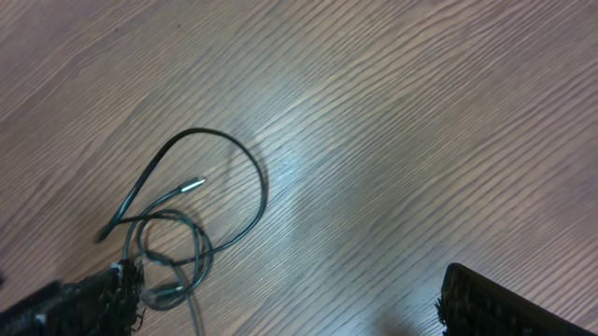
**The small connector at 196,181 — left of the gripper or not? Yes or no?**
Yes.

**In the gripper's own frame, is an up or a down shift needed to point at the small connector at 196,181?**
Down.

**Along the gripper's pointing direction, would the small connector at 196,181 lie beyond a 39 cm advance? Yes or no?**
No.

